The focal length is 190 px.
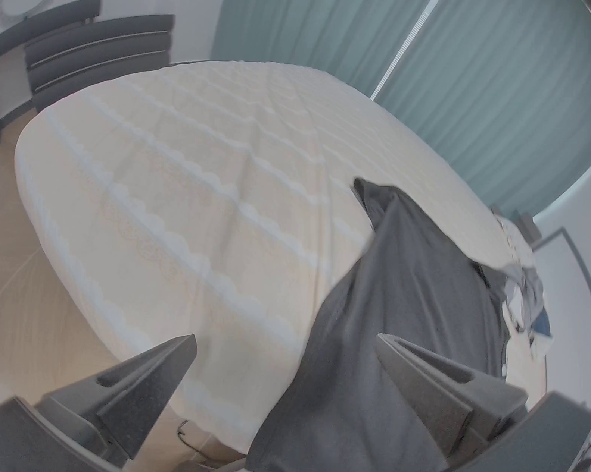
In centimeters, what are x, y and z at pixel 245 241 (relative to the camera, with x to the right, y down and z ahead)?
(-4.5, 0.5, 17.2)

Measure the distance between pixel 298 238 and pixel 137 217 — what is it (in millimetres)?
155

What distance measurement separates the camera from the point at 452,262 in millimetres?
311

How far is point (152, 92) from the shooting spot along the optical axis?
0.24m

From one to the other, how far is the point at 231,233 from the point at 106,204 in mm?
125

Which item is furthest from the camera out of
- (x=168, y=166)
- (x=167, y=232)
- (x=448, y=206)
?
(x=448, y=206)

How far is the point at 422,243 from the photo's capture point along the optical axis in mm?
290

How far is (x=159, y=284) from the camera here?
0.402ft

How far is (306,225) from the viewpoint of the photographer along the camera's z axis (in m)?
0.21

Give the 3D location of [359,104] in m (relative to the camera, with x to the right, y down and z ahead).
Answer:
(0.279, -0.561, 0.722)

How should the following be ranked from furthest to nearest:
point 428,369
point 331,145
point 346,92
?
point 346,92 → point 331,145 → point 428,369

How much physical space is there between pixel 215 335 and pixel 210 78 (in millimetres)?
491

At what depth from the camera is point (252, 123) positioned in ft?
0.93

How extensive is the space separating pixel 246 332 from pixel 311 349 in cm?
5.2

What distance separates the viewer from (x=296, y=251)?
18.8 centimetres

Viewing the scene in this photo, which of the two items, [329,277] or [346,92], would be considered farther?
[346,92]

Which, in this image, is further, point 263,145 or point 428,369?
point 263,145

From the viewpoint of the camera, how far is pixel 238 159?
0.731 ft

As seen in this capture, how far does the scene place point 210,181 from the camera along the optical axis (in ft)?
0.62

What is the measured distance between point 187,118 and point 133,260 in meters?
0.23

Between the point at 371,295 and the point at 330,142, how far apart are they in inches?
11.44

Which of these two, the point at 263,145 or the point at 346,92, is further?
the point at 346,92

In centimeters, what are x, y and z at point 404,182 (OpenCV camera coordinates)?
(24.8, -12.2, 40.2)
